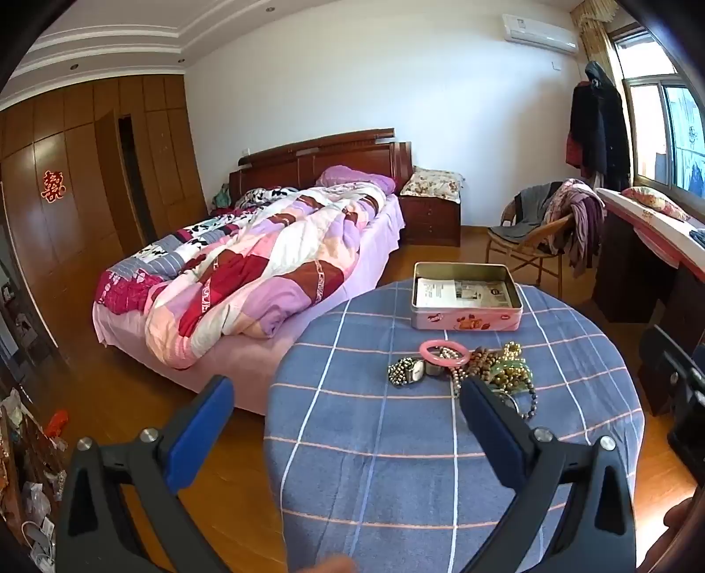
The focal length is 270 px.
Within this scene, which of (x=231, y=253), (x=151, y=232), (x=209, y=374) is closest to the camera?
(x=209, y=374)

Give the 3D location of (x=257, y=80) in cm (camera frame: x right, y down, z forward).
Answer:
(-97.4, -247.6, 218.3)

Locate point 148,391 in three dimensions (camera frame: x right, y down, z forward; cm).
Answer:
(-110.6, 51.6, 116.8)

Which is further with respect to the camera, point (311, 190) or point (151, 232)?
point (151, 232)

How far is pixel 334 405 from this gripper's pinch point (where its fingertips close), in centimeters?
23.1

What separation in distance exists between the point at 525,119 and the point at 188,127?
3.967 m

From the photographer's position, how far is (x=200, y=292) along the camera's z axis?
0.865m

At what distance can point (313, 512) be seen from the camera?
0.208 metres

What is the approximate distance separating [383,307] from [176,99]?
393.1 centimetres

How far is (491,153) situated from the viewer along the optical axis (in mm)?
1936

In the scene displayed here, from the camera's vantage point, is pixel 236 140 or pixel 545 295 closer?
pixel 545 295

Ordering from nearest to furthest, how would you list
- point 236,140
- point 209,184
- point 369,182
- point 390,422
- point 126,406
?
point 390,422 < point 126,406 < point 369,182 < point 236,140 < point 209,184

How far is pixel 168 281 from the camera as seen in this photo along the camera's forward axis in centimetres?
99.2

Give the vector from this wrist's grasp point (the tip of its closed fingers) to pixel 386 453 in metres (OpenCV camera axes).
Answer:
(0.048, 0.138, 0.136)

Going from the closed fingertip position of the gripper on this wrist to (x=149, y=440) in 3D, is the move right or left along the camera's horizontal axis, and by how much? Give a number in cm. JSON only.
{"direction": "left", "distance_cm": 5.8}

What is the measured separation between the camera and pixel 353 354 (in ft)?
1.377

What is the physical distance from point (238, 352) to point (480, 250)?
6.794 feet

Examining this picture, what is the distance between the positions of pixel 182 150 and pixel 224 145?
2.026ft

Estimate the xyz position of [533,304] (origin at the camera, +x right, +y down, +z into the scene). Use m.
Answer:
(0.374, 0.010, 0.438)

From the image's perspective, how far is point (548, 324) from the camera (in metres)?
0.387

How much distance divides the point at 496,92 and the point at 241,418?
3065 millimetres

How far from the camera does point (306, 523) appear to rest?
0.648 ft

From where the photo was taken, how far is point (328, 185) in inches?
83.44

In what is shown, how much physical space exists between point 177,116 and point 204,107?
1.265 ft

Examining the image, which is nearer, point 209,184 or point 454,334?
point 454,334

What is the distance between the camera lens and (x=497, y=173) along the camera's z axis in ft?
6.582

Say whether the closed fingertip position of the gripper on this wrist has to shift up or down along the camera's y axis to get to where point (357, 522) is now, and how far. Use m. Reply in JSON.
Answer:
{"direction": "down", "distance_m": 0.179}
